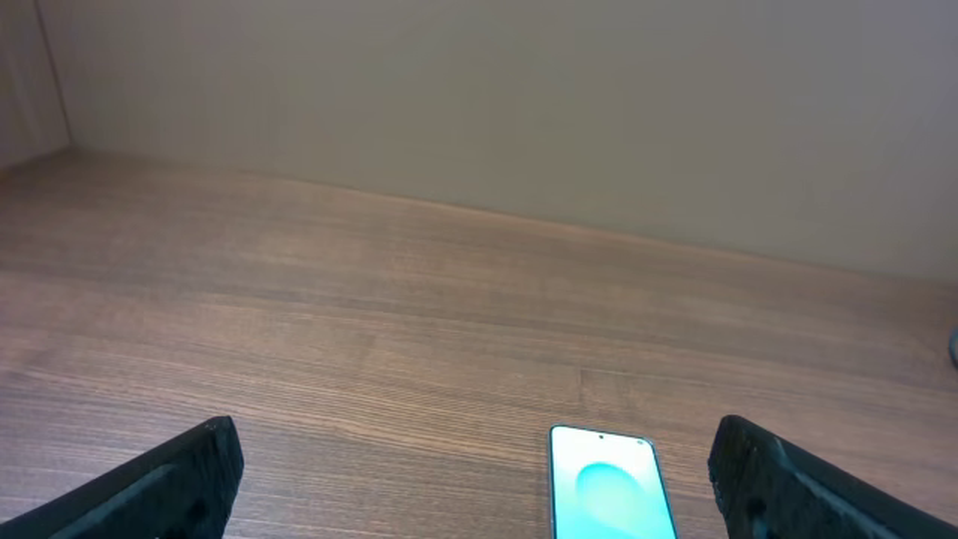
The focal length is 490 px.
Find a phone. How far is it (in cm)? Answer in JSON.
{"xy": [609, 499], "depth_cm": 27.8}
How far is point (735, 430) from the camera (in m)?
0.09
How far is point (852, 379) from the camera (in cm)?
42.8
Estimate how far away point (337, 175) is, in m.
0.62
